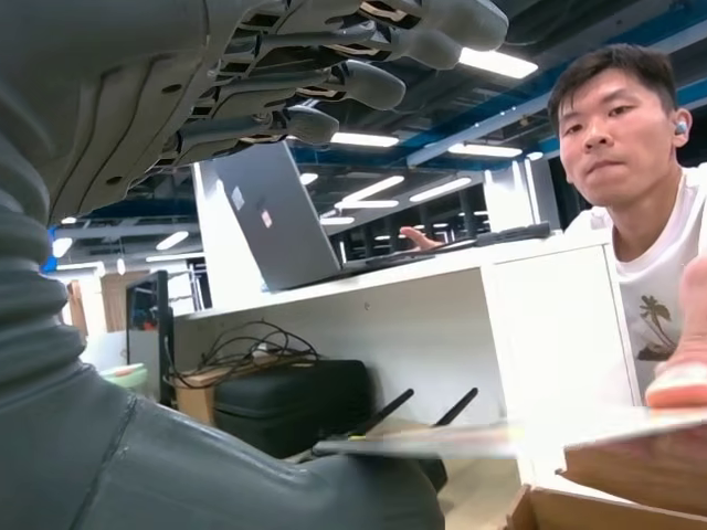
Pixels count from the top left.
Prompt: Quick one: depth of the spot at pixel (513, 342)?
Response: The z-distance from the camera to the spot at pixel (513, 342) is 0.39 meters.

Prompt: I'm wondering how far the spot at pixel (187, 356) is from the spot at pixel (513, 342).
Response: The real-world distance between the spot at pixel (513, 342) and the spot at pixel (187, 356) is approximately 0.89 meters.

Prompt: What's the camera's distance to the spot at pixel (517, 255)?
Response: The spot at pixel (517, 255) sits 0.41 meters from the camera.

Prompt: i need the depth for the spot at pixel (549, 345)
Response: Seen from the camera, the spot at pixel (549, 345) lies at a depth of 0.42 meters.

